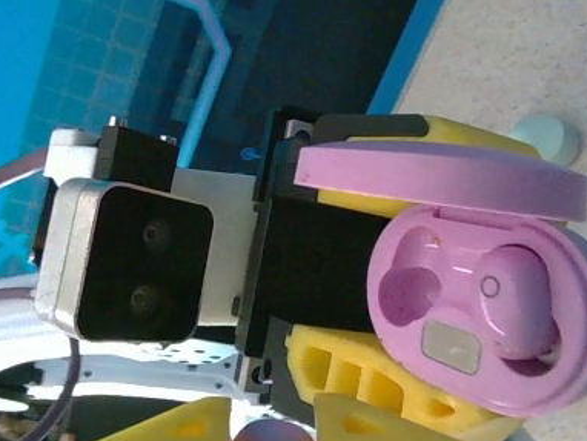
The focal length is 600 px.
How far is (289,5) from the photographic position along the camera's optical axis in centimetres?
73.7

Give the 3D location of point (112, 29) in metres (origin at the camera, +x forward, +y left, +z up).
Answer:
(0.688, 0.211, 0.223)

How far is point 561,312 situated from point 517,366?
1.4 centimetres

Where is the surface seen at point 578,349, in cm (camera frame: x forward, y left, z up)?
(10.7, -5.0, -2.2)

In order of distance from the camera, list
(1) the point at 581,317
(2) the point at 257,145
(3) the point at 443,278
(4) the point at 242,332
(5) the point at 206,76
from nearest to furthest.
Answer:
1. (1) the point at 581,317
2. (3) the point at 443,278
3. (4) the point at 242,332
4. (5) the point at 206,76
5. (2) the point at 257,145

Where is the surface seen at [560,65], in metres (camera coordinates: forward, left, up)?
(0.523, -0.230, 0.134)

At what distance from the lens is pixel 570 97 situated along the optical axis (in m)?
0.505

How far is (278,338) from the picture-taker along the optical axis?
178 mm

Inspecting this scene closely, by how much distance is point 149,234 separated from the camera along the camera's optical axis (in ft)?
0.531

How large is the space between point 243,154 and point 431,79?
0.260 metres

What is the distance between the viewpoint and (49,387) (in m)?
0.472

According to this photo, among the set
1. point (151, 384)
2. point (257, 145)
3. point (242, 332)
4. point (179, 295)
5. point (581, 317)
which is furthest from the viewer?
point (257, 145)

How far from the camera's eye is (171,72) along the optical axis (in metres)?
0.730

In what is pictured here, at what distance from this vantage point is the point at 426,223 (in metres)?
0.138

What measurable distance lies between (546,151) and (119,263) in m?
0.413

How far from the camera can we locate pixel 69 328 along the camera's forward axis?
15.0 cm

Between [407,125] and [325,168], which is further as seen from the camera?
[407,125]

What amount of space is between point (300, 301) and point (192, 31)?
596 millimetres

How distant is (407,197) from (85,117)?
2.259 feet

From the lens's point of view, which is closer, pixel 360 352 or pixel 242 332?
pixel 360 352

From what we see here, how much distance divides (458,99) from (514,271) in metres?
0.558

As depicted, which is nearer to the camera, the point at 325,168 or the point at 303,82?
the point at 325,168

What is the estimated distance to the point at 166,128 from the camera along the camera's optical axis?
0.757m
